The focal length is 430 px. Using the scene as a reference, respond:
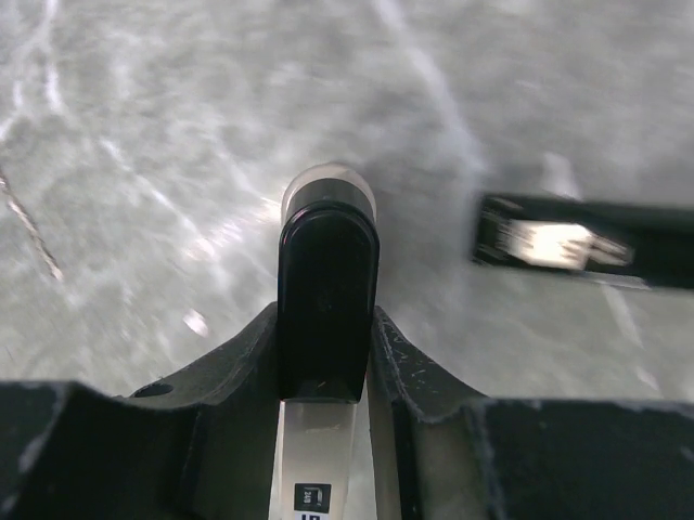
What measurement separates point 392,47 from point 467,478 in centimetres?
17.0

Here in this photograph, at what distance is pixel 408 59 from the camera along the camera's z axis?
175 millimetres

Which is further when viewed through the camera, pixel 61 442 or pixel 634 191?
pixel 634 191

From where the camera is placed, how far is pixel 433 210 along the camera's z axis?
0.19 metres

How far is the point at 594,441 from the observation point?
0.03 meters

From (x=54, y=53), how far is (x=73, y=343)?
0.428 feet

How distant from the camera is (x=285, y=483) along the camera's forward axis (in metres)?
0.15

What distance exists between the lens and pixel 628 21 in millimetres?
171

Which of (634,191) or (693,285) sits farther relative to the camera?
(634,191)

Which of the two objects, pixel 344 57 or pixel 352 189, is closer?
pixel 352 189

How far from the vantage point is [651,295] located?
19.3 cm

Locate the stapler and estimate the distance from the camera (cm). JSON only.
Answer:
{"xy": [586, 238], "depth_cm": 14.8}

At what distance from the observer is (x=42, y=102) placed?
0.18 m

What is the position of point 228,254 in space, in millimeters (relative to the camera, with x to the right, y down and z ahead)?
(-53, -4, 193)

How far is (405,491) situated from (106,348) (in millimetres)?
182

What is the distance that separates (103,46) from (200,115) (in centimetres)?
4.8

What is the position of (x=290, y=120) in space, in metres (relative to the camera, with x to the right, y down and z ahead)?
(-0.024, -0.061, 0.181)

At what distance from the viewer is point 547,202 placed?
162mm
